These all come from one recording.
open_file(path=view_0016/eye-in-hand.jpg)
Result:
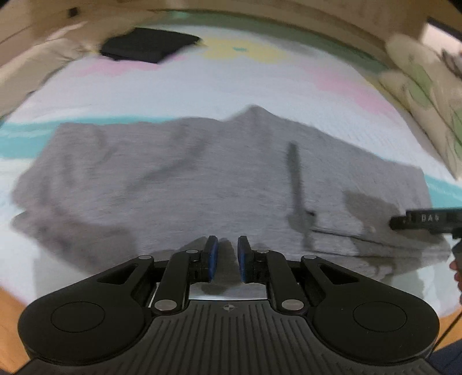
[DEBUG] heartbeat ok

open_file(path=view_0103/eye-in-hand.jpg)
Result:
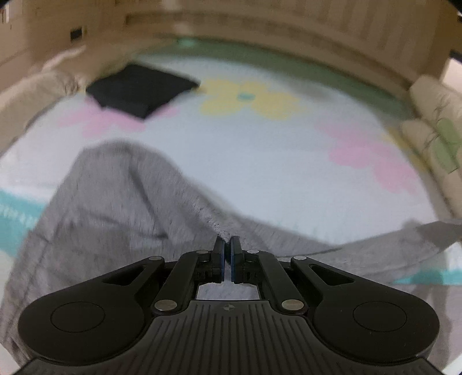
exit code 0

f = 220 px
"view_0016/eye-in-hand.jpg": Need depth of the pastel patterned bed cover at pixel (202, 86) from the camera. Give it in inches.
14.9 inches

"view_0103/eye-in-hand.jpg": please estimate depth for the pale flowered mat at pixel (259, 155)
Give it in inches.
15.4 inches

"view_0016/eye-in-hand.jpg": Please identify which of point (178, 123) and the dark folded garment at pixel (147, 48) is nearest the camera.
point (178, 123)

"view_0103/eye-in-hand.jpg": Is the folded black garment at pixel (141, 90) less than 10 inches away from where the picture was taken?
nope

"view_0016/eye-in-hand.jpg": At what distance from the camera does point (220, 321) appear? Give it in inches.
2.2 inches

